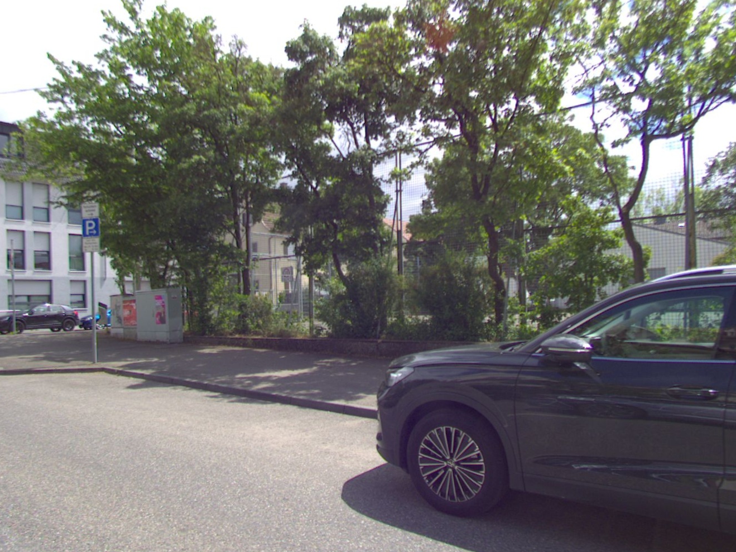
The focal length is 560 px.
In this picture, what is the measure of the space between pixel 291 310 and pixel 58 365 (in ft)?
18.2

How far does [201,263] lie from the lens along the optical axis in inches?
617

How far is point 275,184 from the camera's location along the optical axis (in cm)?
1545

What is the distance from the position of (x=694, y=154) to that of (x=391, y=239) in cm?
595

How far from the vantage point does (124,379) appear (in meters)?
10.4

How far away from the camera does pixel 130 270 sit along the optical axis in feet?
64.0

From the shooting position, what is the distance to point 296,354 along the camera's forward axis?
13.1 metres

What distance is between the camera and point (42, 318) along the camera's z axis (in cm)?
2810

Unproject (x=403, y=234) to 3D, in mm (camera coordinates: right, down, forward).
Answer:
(808, -943, 13091)

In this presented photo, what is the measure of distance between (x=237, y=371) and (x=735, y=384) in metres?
8.90

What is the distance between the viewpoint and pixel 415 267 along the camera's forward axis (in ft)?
41.9

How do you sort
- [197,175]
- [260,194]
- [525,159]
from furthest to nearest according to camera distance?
[260,194]
[197,175]
[525,159]

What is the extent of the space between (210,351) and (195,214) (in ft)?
11.3

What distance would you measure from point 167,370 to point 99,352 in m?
4.54

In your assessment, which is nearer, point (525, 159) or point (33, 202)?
point (525, 159)

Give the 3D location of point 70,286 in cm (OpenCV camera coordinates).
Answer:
(-1856, 65, 3352)

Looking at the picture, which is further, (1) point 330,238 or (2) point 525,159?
(1) point 330,238

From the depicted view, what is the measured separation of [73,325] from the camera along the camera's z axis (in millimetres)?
29388

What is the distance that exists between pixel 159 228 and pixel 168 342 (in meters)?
3.47

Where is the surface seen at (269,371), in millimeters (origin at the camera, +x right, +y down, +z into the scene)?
(-1908, 1783, 10568)

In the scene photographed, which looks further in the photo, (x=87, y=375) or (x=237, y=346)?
(x=237, y=346)

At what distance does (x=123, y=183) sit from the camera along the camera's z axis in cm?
1547

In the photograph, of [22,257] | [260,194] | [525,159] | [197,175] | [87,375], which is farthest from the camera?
[22,257]
